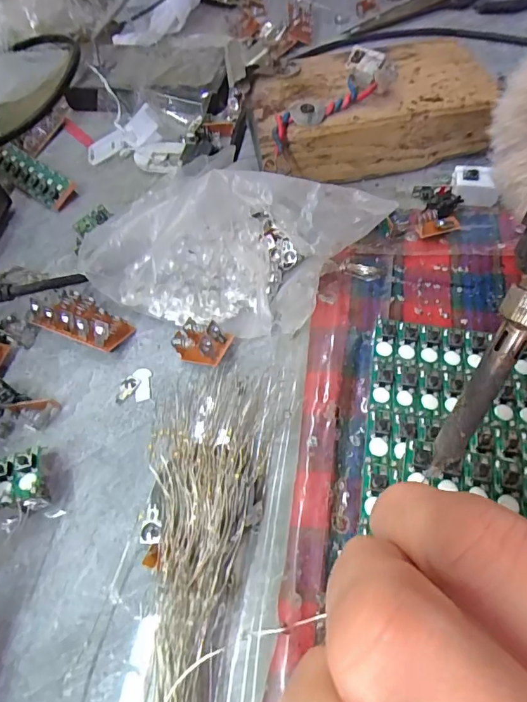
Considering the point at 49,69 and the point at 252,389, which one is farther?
the point at 49,69

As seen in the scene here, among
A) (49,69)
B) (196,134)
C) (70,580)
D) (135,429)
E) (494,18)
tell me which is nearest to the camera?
(70,580)

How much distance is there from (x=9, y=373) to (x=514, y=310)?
0.723 feet

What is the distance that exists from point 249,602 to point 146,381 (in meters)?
0.104

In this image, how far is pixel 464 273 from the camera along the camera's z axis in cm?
23.5

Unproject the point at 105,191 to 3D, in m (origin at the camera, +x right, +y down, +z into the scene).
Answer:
(-0.101, -0.102, 0.300)

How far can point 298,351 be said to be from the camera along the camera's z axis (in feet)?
0.726

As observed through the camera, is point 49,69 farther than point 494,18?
No

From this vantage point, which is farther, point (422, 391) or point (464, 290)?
point (464, 290)

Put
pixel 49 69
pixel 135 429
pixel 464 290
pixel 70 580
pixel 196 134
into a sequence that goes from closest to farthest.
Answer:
pixel 70 580 < pixel 135 429 < pixel 464 290 < pixel 196 134 < pixel 49 69

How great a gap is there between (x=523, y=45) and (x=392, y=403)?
34.2 cm

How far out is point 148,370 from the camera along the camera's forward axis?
22.4 centimetres

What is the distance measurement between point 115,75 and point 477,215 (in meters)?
0.278

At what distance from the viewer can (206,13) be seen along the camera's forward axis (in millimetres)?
426

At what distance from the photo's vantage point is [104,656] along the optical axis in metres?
0.164

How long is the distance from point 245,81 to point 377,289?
0.148 metres

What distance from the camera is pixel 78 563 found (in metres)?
0.181

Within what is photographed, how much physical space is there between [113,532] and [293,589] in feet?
0.241

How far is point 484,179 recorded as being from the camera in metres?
0.249

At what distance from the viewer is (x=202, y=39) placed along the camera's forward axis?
0.393 metres

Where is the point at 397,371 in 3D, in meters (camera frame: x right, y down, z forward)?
(0.056, 0.009, 0.192)

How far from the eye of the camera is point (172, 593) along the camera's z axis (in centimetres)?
15.8

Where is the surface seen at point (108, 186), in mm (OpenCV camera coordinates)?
(-100, -106, 302)
